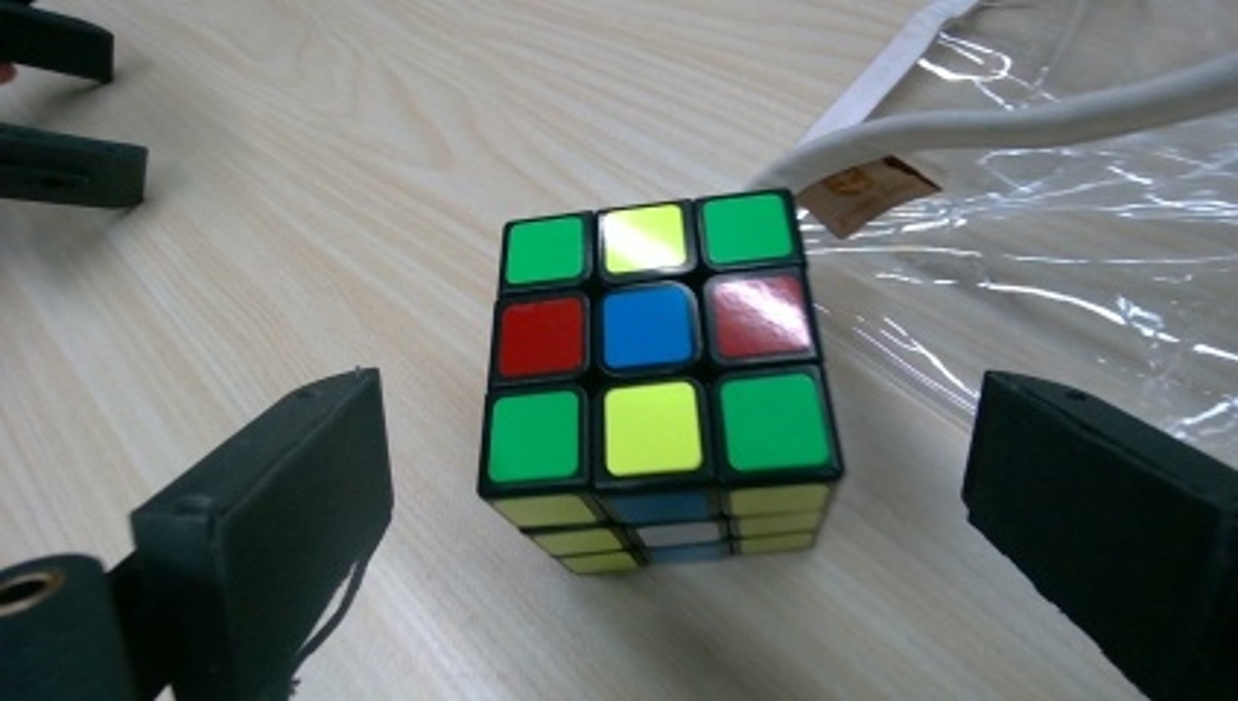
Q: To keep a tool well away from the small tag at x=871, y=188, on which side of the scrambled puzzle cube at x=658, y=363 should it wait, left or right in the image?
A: left
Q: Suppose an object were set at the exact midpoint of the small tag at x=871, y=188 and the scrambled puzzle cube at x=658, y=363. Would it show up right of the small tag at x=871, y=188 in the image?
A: no
